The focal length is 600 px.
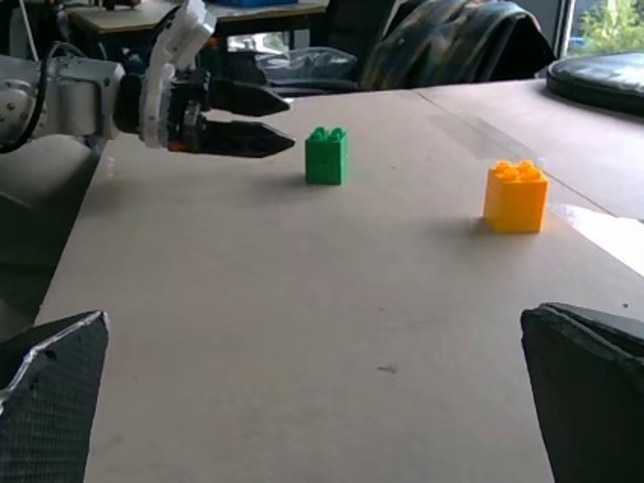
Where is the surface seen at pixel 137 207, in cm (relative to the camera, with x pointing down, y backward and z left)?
(-2.7, -47.4, 14.8)

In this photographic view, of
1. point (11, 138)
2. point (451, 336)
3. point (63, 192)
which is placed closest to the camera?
point (451, 336)

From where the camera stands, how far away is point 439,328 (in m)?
0.315

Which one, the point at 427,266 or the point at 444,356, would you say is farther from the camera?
the point at 427,266

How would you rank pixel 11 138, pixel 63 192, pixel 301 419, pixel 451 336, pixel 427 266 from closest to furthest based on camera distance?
1. pixel 301 419
2. pixel 451 336
3. pixel 427 266
4. pixel 11 138
5. pixel 63 192

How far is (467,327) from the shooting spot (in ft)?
1.036

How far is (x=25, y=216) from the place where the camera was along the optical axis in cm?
69.9

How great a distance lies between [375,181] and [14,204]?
1.476 feet

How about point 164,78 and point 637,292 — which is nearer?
point 637,292

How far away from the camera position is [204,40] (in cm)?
46.7

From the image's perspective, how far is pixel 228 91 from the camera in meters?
0.499

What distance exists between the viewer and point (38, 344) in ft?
0.251

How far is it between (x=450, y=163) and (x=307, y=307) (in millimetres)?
260

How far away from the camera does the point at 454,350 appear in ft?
0.979

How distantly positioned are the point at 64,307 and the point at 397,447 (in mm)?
208

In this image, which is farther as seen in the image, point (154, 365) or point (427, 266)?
point (427, 266)

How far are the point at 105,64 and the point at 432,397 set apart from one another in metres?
0.363

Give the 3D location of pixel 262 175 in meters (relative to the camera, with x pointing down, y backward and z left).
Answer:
(-0.058, -0.529, 0.054)

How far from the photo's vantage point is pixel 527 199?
40.4 centimetres

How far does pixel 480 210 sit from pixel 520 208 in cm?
4.5

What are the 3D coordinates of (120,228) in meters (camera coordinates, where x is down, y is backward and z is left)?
(-0.010, -0.437, 0.150)

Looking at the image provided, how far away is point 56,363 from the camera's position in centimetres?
7.7

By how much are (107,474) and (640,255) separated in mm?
326
